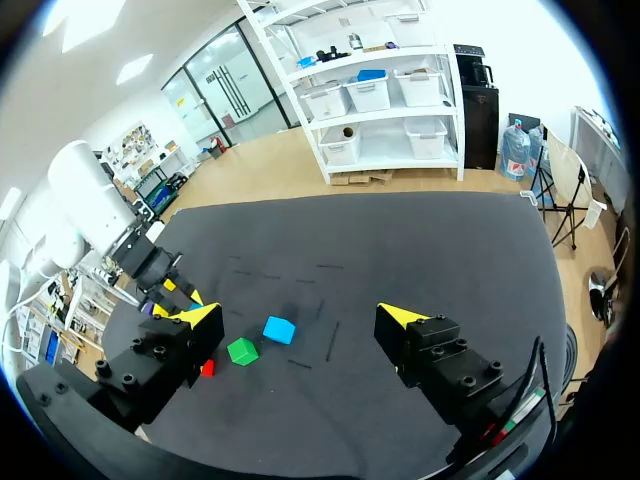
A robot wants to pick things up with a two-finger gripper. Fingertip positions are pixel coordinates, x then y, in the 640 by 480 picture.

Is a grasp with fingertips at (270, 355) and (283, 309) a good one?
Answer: Yes

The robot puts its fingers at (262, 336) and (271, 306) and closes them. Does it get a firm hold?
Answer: No

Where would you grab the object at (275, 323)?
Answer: [[279, 349], [288, 317]]

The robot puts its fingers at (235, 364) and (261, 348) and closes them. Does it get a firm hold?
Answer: Yes

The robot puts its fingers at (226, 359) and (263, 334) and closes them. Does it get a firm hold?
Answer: Yes

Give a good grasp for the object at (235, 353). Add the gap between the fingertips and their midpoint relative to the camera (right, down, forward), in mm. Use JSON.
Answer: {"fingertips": [[238, 375], [255, 331]], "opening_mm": 77, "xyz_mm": [-89, 183, 273]}

